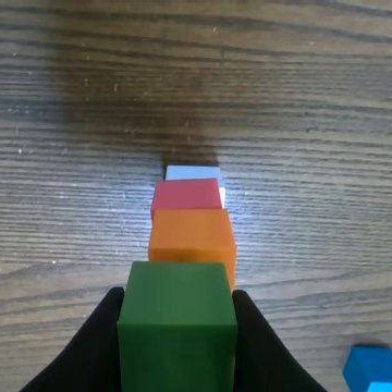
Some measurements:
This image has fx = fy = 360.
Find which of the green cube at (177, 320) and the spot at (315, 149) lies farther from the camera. The spot at (315, 149) is further away.
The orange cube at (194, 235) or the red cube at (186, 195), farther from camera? That's the red cube.
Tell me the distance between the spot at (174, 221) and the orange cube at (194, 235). Looks like 10 millimetres.
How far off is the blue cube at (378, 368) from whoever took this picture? Looks like 214 millimetres.
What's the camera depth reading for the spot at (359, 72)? Its depth is about 159 millimetres.
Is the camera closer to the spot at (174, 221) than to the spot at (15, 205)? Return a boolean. true
